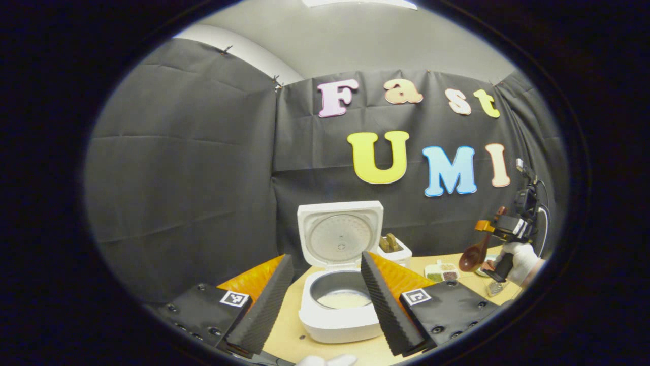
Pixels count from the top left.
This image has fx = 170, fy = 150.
- What distance is the spot at (x=267, y=134) from the camera at? Answer in a sentence.
- From the look of it, the spot at (x=267, y=134) is 109.3 cm from the camera.
- For this image, is the camera closer to the spot at (x=215, y=183) or not, when compared with the spot at (x=278, y=147)?
- Yes
- Estimate depth: the spot at (x=267, y=148). Answer in a sentence.
- Seen from the camera, the spot at (x=267, y=148) lies at a depth of 108.9 cm.
- Depth reading at the spot at (x=241, y=145)? Answer in a sentence.
- The spot at (x=241, y=145) appears at a camera distance of 88.4 cm.
